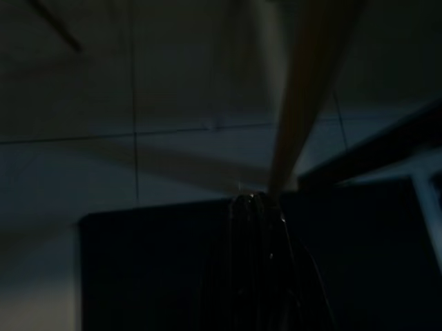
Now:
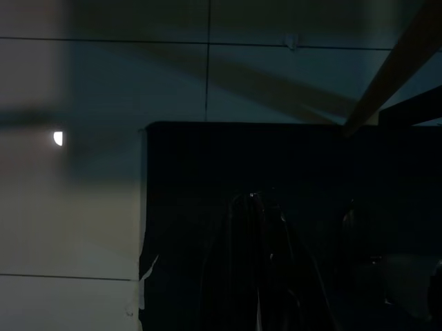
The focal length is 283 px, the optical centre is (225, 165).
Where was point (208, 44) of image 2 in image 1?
[134, 134]
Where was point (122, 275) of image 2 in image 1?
out of view
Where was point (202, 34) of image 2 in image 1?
[129, 126]
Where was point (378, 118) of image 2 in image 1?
[298, 183]
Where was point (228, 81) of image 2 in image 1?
[157, 167]
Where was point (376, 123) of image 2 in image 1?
[296, 188]
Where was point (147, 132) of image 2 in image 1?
[79, 226]
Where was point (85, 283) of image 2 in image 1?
out of view
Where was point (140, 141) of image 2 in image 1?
[73, 235]
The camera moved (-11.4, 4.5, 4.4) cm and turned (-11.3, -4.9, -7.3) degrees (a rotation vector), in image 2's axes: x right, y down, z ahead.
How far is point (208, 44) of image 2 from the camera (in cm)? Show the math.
Match in image 1: (134, 134)
Lens distortion: small
With the camera's turn undone = (134, 134) rotated by (11.3, 4.9, 7.3) degrees = (165, 67)
Shift in x = 165 - 208 = -43 px
Pixels from centre = 165 - 225 = -60 px
Depth = (focal length * move right - pixels from centre * move ahead) / shift = (283 * (-11.4) - (-60) * 4.4) / (-43) = (-3226.2 - (-264)) / (-43) = -2962.2 / (-43) = 68.9 cm
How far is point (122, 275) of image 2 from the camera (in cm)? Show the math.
Match in image 1: out of view, so can't triangulate
Depth ≈ 66.3 cm
